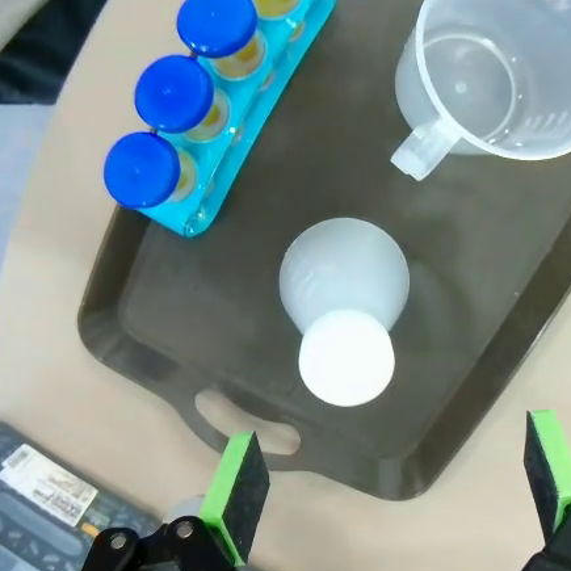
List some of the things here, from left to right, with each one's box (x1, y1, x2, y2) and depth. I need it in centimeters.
- blue-capped vial: [104, 133, 197, 209], 18.8 cm
- blue-capped vial: [134, 55, 230, 142], 17.8 cm
- white plastic bottle: [280, 218, 410, 407], 22.5 cm

